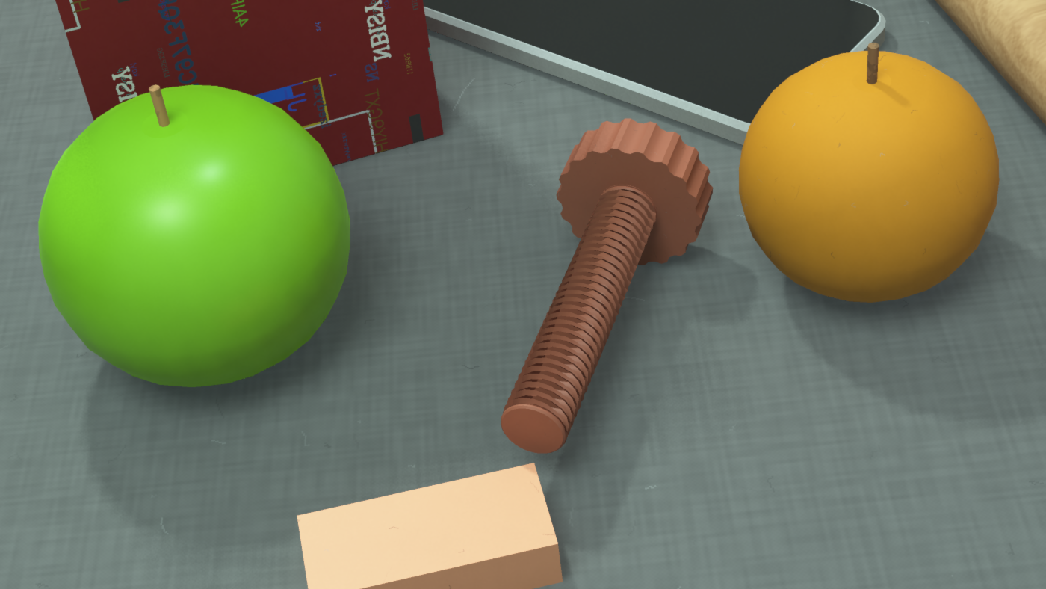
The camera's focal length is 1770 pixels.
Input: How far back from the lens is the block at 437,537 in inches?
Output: 15 in
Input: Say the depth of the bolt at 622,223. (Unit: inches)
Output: 17 in
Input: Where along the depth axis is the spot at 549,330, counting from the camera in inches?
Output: 16 in
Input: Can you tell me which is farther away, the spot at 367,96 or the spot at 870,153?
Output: the spot at 367,96
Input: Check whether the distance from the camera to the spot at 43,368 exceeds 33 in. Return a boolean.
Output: false
